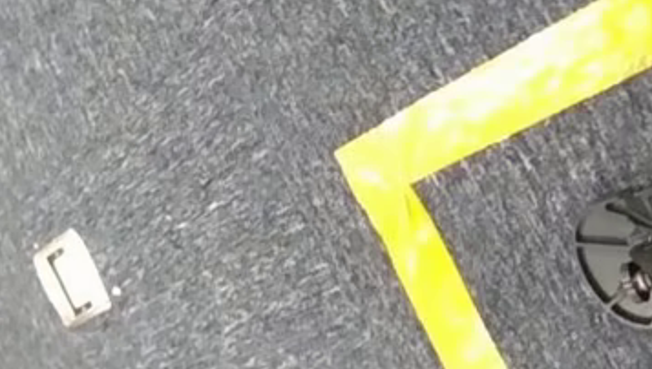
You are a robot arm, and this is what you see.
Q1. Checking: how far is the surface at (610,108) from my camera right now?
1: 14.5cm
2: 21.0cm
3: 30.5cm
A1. 3

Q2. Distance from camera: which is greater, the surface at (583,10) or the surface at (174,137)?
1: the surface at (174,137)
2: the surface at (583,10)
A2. 1

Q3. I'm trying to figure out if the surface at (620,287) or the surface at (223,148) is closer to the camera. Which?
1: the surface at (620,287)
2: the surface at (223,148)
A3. 1

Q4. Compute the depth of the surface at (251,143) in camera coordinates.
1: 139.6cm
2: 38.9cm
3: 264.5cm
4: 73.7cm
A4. 2

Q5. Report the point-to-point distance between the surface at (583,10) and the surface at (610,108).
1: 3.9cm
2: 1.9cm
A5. 1

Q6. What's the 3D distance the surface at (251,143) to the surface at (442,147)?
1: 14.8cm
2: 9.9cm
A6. 2

